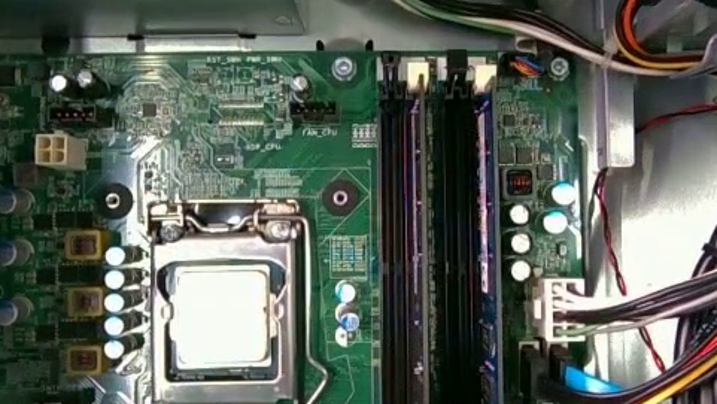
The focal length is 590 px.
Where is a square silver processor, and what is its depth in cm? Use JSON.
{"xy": [221, 301], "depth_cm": 18.9}
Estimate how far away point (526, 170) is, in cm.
19.2
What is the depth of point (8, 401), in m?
0.191
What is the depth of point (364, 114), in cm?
19.9
